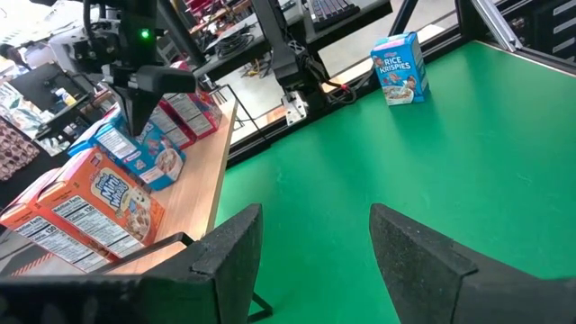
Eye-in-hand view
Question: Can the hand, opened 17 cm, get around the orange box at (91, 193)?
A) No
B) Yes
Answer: B

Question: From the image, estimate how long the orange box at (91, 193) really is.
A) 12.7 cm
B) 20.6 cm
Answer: A

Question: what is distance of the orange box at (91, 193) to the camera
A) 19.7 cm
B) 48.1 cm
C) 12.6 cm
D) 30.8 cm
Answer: D

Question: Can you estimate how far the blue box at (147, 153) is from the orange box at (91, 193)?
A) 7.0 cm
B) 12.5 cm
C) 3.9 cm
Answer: B

